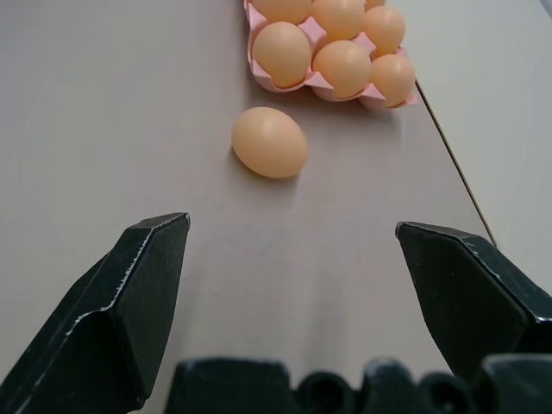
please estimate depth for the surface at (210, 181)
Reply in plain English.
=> Along the camera's viewing axis, the surface at (210, 181) is 19.6 centimeters out.
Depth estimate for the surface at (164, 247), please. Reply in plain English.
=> The range from the camera to the surface at (164, 247) is 8.0 centimeters.
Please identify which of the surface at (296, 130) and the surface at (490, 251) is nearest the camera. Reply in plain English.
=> In this photo, of the surface at (296, 130) and the surface at (490, 251), the one closer to the camera is the surface at (490, 251).
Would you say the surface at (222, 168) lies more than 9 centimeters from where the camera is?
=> Yes.
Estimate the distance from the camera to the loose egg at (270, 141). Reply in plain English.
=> The range from the camera to the loose egg at (270, 141) is 19.0 centimeters.
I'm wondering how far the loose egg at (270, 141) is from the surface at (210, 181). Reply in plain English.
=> The surface at (210, 181) and the loose egg at (270, 141) sit about 4.1 centimeters from each other.
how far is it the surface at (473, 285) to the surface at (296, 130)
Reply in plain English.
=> A string stretched from the surface at (473, 285) to the surface at (296, 130) would measure 14.6 centimeters.
